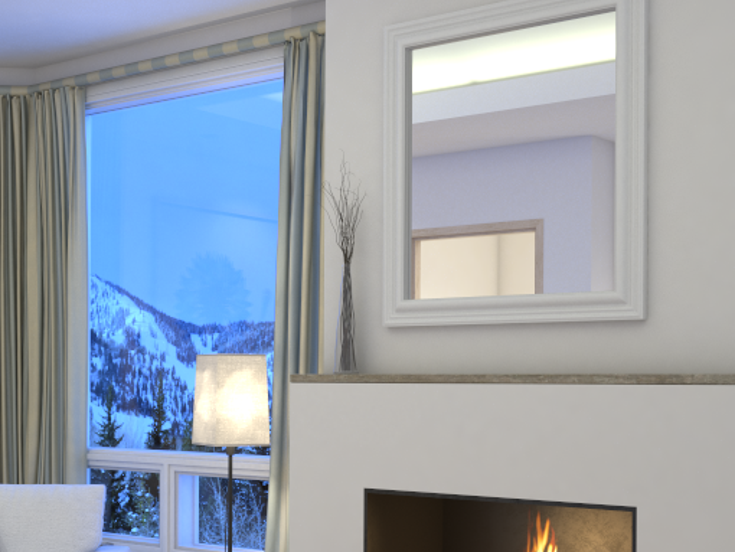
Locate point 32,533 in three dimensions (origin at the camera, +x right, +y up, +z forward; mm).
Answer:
(-1269, -976, 4695)

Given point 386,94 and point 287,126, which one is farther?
point 287,126

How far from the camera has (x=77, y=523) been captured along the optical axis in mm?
4724

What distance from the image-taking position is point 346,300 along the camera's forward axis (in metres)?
4.05

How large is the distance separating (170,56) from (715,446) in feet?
8.96

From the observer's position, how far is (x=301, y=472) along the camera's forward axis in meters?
4.07

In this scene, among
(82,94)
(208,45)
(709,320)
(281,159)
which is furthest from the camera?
(82,94)

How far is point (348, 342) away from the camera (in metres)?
4.03

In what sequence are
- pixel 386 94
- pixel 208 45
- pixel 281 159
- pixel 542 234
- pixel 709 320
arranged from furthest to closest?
1. pixel 208 45
2. pixel 281 159
3. pixel 386 94
4. pixel 542 234
5. pixel 709 320

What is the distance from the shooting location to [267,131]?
4.98 metres

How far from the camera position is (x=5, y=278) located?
18.2 ft

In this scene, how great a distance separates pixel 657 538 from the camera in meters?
3.40

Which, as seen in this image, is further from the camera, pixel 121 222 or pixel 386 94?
pixel 121 222

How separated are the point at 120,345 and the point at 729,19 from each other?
2.87 m

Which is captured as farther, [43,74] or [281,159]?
[43,74]

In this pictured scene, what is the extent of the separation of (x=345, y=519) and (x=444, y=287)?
0.78m

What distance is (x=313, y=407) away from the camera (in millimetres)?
4061

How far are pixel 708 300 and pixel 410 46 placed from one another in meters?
1.22

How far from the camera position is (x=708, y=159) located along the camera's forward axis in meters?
3.52

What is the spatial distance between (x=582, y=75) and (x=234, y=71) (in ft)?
5.54

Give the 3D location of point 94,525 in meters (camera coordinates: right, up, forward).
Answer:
(-1.04, -0.95, 4.75)

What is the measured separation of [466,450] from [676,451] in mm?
621

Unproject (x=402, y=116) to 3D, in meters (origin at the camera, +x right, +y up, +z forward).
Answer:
(0.10, 0.49, 4.03)
